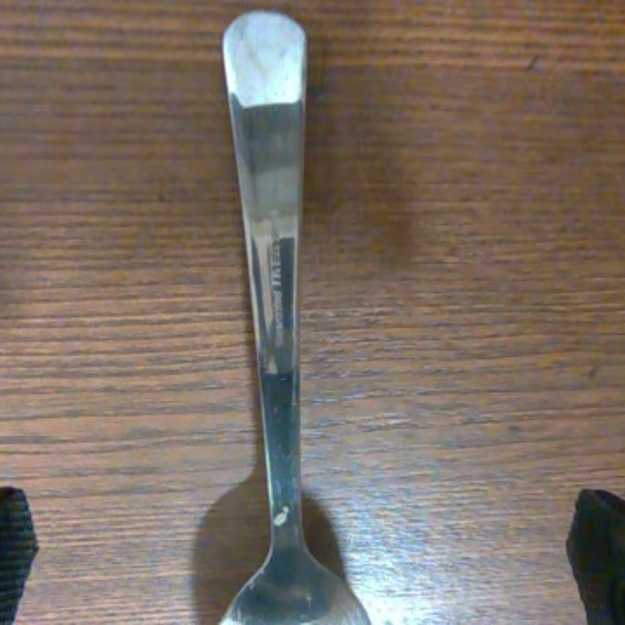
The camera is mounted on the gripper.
Input: Moving forward 0.009 m along where it's aimed, does the hand stay short of the spoon?
Output: yes
Input: in gripper frame, up/down to the spoon?
Output: I'd say 0.05 m down.
